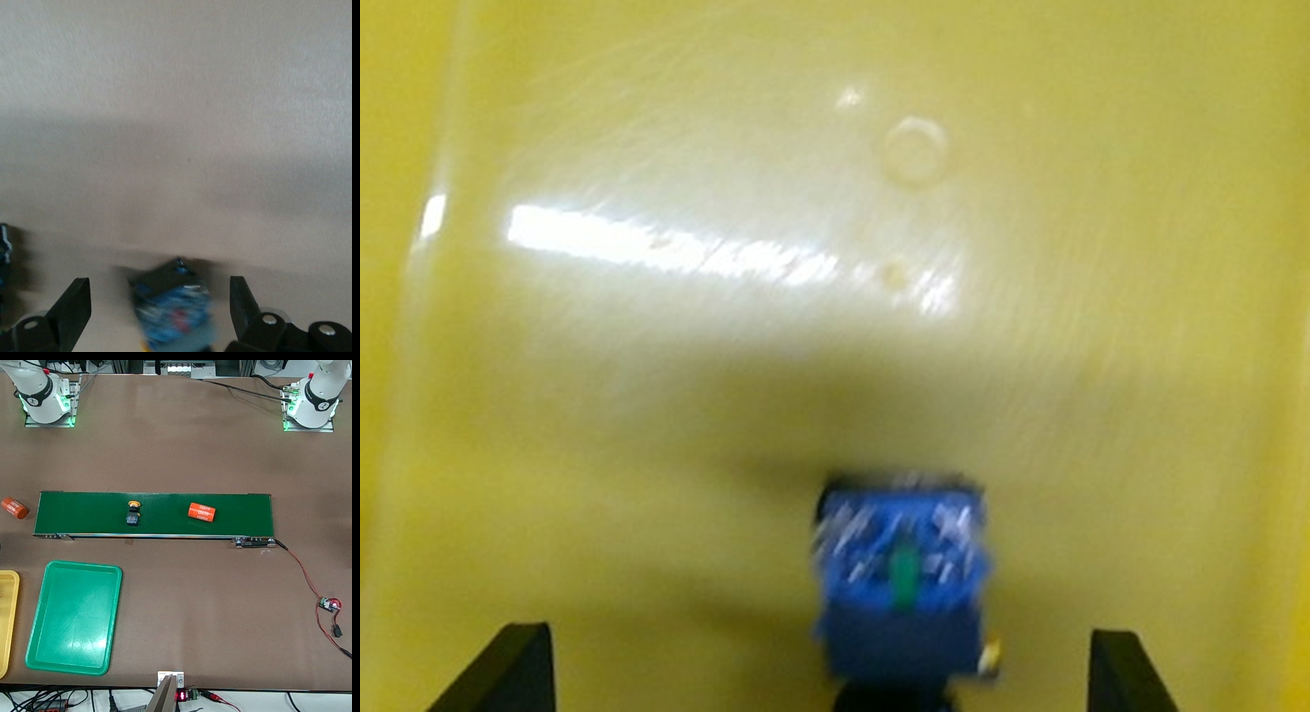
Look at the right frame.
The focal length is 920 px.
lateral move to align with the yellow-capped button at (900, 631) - 1.3 cm to the right.
